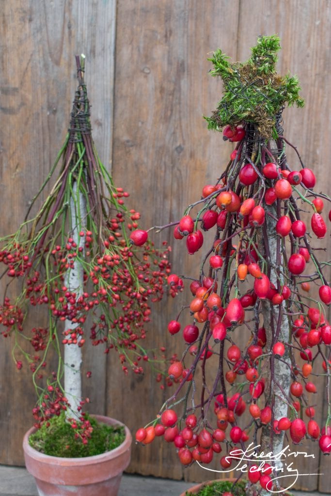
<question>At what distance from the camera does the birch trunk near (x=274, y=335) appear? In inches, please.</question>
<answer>29.2in</answer>
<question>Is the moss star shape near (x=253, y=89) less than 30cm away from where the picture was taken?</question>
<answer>Nope</answer>
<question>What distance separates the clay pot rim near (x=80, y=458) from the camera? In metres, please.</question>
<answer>0.937m</answer>
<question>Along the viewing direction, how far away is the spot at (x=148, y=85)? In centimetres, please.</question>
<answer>105.0cm</answer>
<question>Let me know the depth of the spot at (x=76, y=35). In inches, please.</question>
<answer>41.4in</answer>
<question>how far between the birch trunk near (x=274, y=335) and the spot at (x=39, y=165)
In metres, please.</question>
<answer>0.473m</answer>
